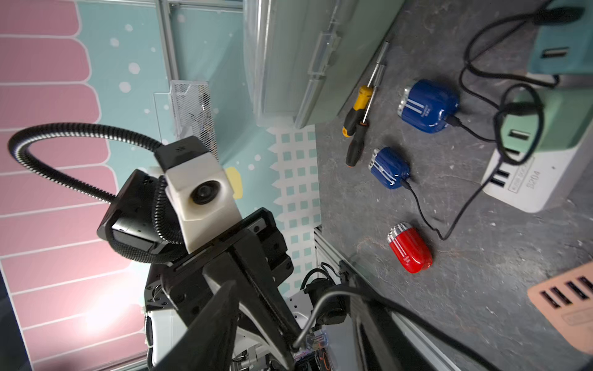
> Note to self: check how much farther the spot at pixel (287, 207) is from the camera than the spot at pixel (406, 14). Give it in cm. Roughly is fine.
47 cm.
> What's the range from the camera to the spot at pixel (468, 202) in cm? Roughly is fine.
26 cm.
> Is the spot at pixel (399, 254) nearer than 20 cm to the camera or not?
Nope.
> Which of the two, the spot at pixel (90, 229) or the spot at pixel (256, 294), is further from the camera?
The spot at pixel (90, 229).
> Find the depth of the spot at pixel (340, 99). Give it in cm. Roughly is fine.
47 cm.
